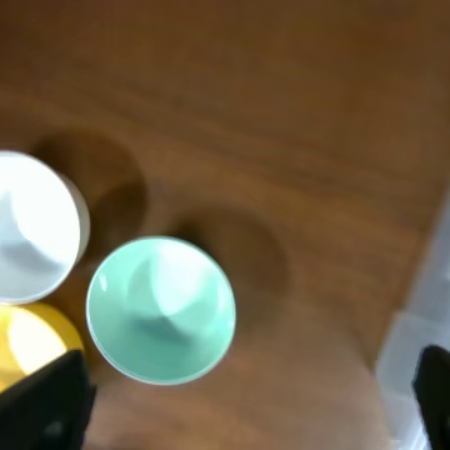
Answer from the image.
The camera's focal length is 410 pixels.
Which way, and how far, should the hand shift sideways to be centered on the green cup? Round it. 9 centimeters left
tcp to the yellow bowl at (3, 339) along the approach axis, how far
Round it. 22 centimeters
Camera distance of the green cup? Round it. 37 centimeters
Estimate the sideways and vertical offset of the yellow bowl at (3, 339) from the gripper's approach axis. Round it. 24 centimeters left; 19 centimeters down
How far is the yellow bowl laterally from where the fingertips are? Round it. 24 centimeters left
